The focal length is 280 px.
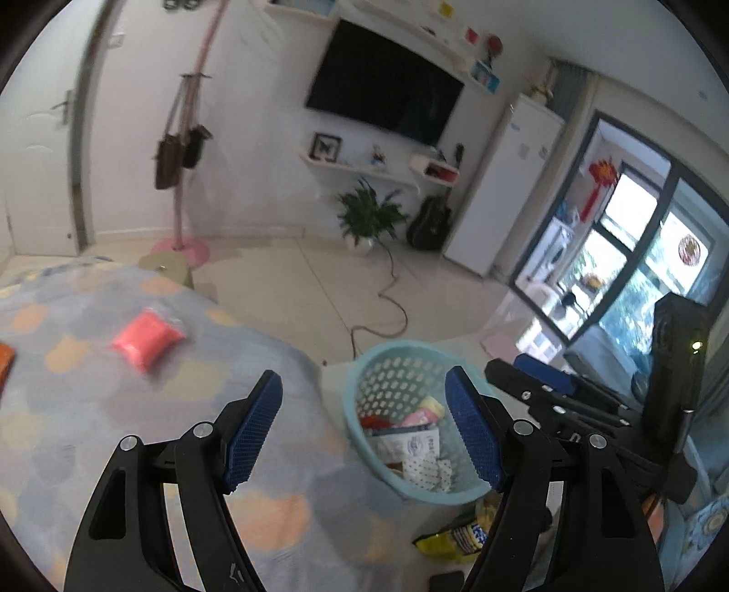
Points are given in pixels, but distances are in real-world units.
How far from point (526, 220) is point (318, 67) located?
2.070 metres

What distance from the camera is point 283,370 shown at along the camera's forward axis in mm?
235

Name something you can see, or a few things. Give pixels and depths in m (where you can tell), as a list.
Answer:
- orange wrapper (5, 362)
- cable (406, 314)
- yellow snack bag (456, 538)
- bed cover (144, 406): 0.151 m
- potted plant (369, 216): 1.650 m
- pink-red packet (147, 339): 0.175 m

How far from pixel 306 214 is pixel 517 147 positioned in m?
1.699

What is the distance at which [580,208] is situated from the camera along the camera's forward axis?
257.6 centimetres

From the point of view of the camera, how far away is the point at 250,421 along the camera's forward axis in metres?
0.079

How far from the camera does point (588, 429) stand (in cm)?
8.8

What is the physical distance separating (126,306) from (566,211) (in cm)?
385.5

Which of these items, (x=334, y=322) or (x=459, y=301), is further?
(x=459, y=301)

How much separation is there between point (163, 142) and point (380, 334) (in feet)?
4.552

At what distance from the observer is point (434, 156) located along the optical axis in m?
1.907

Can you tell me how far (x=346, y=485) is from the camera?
0.573 ft

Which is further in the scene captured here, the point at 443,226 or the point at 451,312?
the point at 443,226

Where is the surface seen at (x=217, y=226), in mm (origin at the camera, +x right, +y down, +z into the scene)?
(-914, -472, 1538)

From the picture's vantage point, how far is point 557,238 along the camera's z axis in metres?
2.593

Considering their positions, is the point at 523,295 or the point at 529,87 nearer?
the point at 529,87

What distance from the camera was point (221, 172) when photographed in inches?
52.36

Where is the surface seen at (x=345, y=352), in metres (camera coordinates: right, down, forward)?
(-0.080, 0.223, 1.237)
